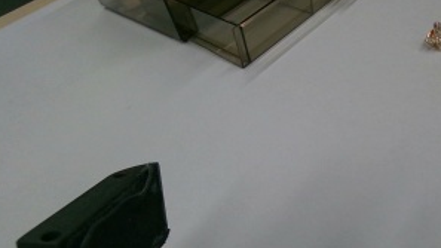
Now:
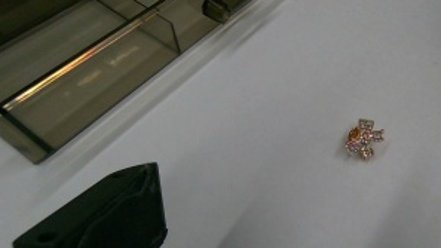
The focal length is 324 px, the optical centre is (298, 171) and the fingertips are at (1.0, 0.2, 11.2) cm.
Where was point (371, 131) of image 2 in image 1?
out of view
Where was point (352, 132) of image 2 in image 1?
[430, 33]
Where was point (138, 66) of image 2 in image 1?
[287, 22]
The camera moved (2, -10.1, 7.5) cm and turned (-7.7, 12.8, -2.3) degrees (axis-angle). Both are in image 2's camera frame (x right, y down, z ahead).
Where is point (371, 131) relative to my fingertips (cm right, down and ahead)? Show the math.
Same point in image 1: out of view, so can't triangulate
Depth by eye ≈ 13.8 cm
Right of the camera = (x - centre x) × depth / focal length = (371 - 298) × 13.8 / 324 = 3.1 cm
Down from the camera = (y - centre y) × depth / focal length = (131 - 171) × 13.8 / 324 = -1.7 cm
Offset = (right, down, depth) - fingertips = (3.1, -1.7, 13.8) - (1.0, 0.2, 11.2) = (2.1, -1.9, 2.6) cm
Would closing now pinch that exact spot? no
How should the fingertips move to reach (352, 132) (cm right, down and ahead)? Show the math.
Same point in image 1: (430, 33)
Lens distortion: small
Without the rotation = (430, 33) rotated by (7.7, -12.8, 2.3) degrees = (363, -6)
Disparity in y = -6 - 132 = -138 px
Pixels from centre = -6 - 171 = -177 px
Depth = (focal length × move down - pixels from centre × move ahead) / disparity = (324 × (-10.1) - (-177) × 7.5) / (-138) = (-3272.4 - (-1327.5)) / (-138) = -1944.9 / (-138) = 14.1 cm
Right of the camera = (x - centre x) × depth / focal length = (352 - 298) × 14.1 / 324 = 2.4 cm
Down from the camera = (y - centre y) × depth / focal length = (132 - 171) × 14.1 / 324 = -1.7 cm
Offset = (right, down, depth) - fingertips = (2.4, -1.7, 14.1) - (1.0, 0.2, 11.2) = (1.4, -1.9, 2.9) cm
Would closing now pinch that exact spot? no
